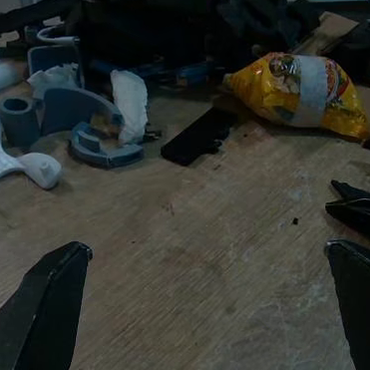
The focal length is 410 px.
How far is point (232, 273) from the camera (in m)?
0.223
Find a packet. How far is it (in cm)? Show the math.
Location: (298, 92)
Edges: (224, 76), (361, 102)
Apparent size = √((361 - 224)² + (102 - 76)²) = 139 px
Physical size ≈ 11.9 cm
Depth = focal length · physical size / apparent size = 410 · 11.9 / 139 = 35.1 cm
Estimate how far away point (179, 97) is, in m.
0.396
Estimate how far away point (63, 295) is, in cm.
8.3
